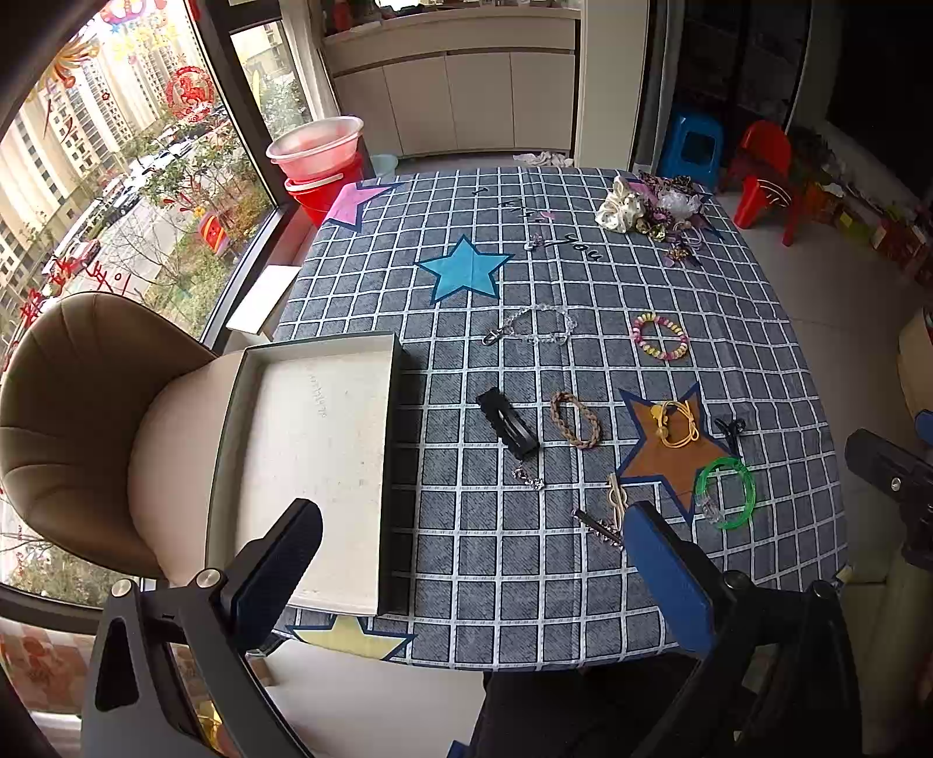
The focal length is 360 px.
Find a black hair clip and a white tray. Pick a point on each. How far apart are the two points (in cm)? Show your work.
Black hair clip: at (500, 414), depth ~ 36.5 cm
White tray: at (306, 424), depth ~ 37.8 cm
Gap across the image ~ 21.7 cm
Depth gap = 37.8 - 36.5 = 1.3 cm
Distance = sqrt(gap across the image**2 + depth gap**2) = sqrt(21.7**2 + 1.3**2) = 21.7 cm
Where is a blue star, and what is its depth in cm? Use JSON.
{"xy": [465, 269], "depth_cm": 46.6}
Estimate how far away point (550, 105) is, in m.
1.26
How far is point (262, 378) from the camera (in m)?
0.41
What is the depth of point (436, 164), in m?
1.58
